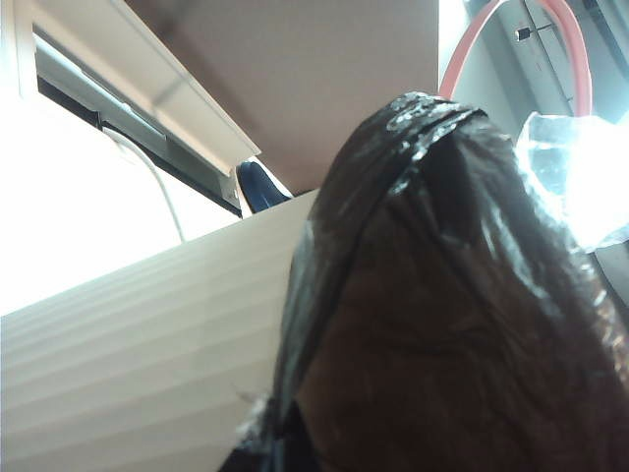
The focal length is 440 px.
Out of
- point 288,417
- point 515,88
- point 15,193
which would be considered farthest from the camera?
point 515,88

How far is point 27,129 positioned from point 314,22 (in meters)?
0.327

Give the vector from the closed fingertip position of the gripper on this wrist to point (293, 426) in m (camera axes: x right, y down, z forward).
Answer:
(0.004, -0.003, -0.012)

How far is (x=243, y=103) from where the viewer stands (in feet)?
2.050

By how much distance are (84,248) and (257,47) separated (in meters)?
0.320

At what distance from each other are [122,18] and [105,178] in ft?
0.512

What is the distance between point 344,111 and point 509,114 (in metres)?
4.859

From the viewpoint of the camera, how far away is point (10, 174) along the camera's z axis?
0.285 meters

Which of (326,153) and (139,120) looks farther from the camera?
(326,153)

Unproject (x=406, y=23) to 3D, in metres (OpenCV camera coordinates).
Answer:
(0.101, -0.259, 0.543)

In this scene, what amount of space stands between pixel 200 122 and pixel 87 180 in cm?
25.0

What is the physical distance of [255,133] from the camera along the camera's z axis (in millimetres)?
703

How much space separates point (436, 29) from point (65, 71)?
1.397 feet

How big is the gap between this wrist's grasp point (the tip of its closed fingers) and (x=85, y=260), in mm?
287

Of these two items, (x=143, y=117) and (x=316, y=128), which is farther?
(x=316, y=128)

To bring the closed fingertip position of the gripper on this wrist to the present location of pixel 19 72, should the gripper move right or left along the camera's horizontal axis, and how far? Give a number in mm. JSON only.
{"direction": "left", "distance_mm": 208}

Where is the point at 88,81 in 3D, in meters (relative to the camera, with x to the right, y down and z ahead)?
(-0.212, -0.141, 0.406)

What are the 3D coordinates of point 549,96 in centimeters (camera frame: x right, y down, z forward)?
(229.5, -142.0, 453.7)

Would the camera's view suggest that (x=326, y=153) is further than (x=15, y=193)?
Yes

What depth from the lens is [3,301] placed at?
25.4 cm

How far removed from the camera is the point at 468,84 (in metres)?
5.108

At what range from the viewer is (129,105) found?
464mm

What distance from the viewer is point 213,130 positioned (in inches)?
23.98

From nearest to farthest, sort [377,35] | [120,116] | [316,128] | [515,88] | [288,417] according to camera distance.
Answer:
[288,417] < [120,116] < [377,35] < [316,128] < [515,88]

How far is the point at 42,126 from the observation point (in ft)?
1.075

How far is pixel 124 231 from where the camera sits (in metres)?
0.385
